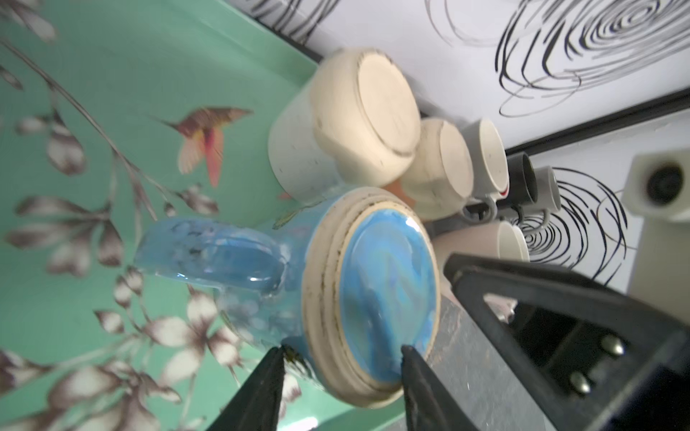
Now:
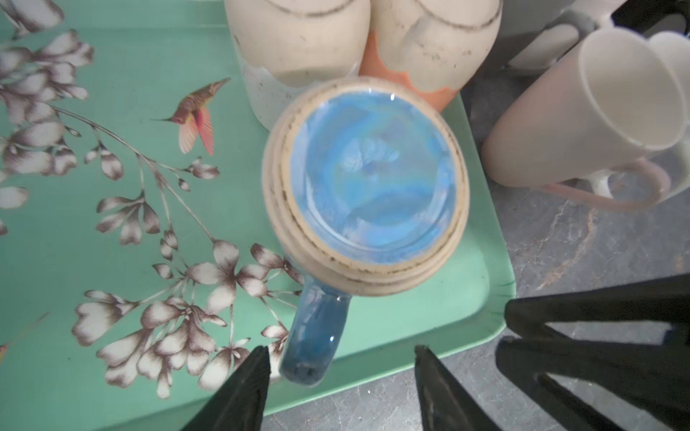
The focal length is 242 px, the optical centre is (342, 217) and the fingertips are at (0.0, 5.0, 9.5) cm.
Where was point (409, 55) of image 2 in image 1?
[424, 194]
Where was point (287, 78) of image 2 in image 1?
[347, 174]
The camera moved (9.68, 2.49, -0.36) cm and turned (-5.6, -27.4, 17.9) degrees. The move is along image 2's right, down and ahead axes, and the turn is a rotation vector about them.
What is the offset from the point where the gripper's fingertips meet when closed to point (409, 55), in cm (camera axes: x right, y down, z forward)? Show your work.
In image 1: (424, 194)
Lens distortion: small
Without the rotation = (424, 194) rotated by (5.6, 27.4, -17.9) degrees = (573, 101)
Parallax in x = 573 - 409 = 164 px
Pixels from centre = 573 - 342 = 231 px
Depth = (focal length * move right - pixels from centre * move ahead) / parallax = (242 * 9.68 - 231 * (-0.36)) / 164 = (2342.56 - (-83.16)) / 164 = 2425.72 / 164 = 14.8 cm
Right of the camera ≈ 4.1 cm
Down from the camera ≈ -9.4 cm
From the fingertips = (right, down, depth) - fingertips = (4.1, -9.4, 14.8) - (0.0, 5.0, 9.5) = (4.1, -14.4, 5.3) cm
If I closed now, would that point be between the fingertips? no
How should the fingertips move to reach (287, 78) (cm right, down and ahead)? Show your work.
In image 1: (347, 174)
Lens distortion: small
Without the rotation = (347, 174) rotated by (5.6, 27.4, -17.9) degrees = (453, 123)
Parallax in x = 453 - 287 = 166 px
Pixels from centre = 453 - 342 = 111 px
Depth = (focal length * move right - pixels from centre * move ahead) / parallax = (242 * 9.68 - 111 * (-0.36)) / 166 = (2342.56 - (-39.96)) / 166 = 2382.52 / 166 = 14.4 cm
Right of the camera ≈ -3.3 cm
Down from the camera ≈ -7.9 cm
From the fingertips = (right, down, depth) - fingertips = (-3.3, -7.9, 14.4) - (0.0, 5.0, 9.5) = (-3.3, -12.9, 4.9) cm
If I closed now, would that point be between the fingertips? no
